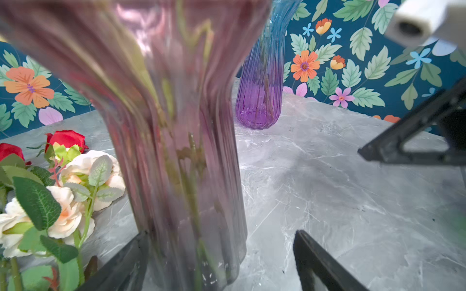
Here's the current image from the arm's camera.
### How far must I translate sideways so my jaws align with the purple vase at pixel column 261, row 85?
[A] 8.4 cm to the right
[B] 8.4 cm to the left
A

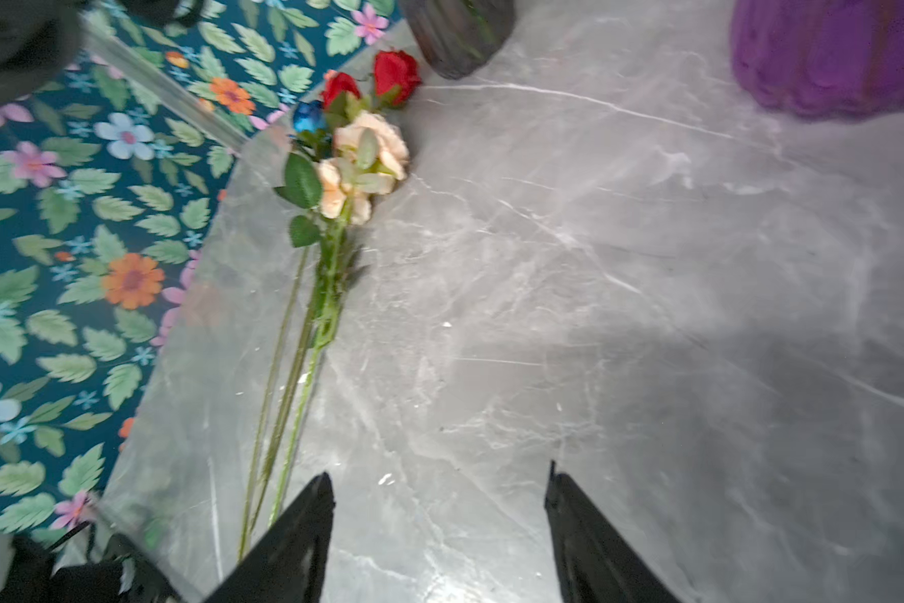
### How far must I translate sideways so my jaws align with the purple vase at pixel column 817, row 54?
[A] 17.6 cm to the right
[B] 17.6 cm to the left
A

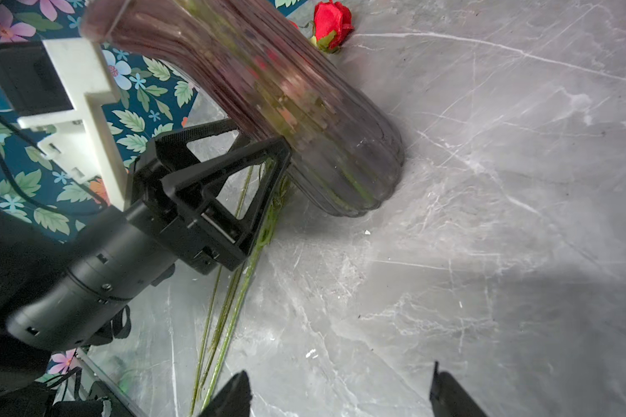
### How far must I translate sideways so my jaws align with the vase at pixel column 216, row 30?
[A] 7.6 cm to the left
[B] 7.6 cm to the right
A

